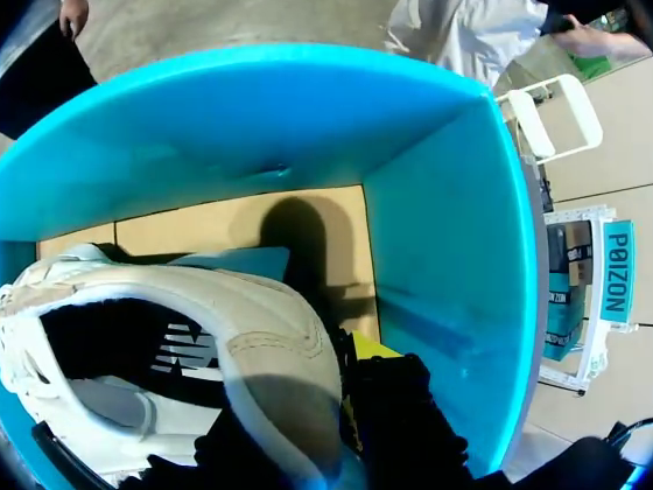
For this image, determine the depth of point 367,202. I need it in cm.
I'd say 18.8 cm.
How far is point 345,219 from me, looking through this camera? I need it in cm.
Roughly 19.0 cm.
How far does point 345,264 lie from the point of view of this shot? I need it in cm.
That's 18.9 cm.
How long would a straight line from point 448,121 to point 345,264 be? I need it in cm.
Close to 12.8 cm.
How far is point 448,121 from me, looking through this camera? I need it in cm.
8.6 cm or so.
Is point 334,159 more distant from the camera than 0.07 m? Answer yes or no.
yes
